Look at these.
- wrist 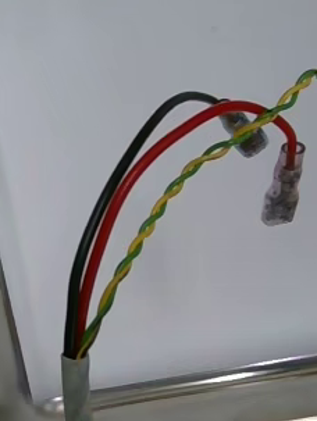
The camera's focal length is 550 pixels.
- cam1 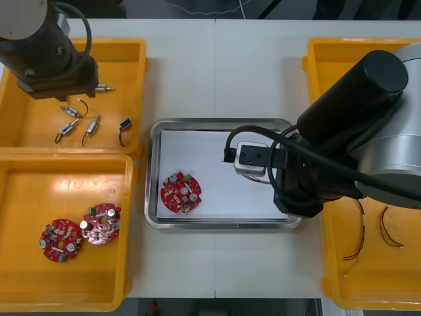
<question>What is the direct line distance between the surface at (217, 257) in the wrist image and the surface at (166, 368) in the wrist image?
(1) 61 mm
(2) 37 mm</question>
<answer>1</answer>
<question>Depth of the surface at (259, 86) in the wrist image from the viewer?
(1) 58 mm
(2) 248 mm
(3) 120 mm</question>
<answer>2</answer>
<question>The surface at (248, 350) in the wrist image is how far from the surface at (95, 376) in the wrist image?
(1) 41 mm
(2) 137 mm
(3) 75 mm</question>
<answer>3</answer>
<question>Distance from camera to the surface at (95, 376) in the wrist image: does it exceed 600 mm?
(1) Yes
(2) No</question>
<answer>2</answer>
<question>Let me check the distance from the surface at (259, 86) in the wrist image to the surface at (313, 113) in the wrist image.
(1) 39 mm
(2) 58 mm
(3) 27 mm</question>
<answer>3</answer>
